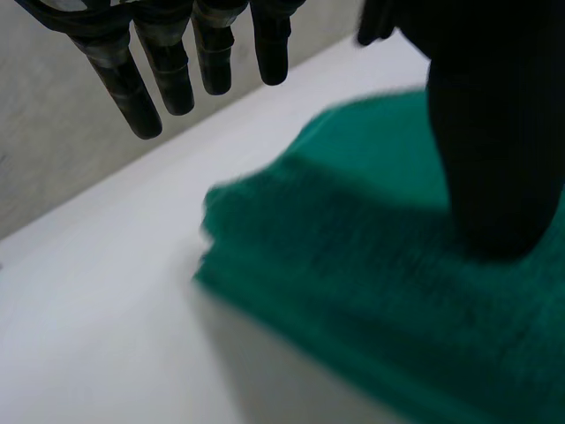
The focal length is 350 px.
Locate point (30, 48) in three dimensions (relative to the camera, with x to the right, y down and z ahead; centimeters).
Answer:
(-35.9, -23.7, 48.7)

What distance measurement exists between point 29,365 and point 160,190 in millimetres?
221

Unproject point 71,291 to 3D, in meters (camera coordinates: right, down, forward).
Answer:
(-0.177, 0.064, 0.287)

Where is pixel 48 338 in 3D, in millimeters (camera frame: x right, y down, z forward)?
(-170, 90, 248)

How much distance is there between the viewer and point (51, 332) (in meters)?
0.252

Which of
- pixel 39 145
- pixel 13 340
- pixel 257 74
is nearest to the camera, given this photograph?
pixel 13 340

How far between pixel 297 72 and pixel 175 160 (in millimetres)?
298

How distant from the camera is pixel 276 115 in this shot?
0.458 meters

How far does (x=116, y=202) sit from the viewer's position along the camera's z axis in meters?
0.442

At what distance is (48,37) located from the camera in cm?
49.5

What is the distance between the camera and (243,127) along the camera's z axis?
1.574ft

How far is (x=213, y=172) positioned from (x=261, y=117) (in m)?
0.142

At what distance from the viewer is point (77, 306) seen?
10.51 inches

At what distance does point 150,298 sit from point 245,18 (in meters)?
0.558

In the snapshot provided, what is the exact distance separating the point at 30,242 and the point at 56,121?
194 mm

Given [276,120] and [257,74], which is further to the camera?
[257,74]

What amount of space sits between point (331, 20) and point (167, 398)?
2.437 ft

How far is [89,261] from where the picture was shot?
0.323m

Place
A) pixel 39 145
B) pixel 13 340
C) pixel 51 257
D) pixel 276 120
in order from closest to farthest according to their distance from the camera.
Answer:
pixel 13 340 < pixel 51 257 < pixel 276 120 < pixel 39 145

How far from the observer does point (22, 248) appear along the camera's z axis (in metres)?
0.447

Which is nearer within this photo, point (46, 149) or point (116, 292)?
point (116, 292)

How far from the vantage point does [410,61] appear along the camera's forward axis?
0.409 meters

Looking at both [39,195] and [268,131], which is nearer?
[268,131]
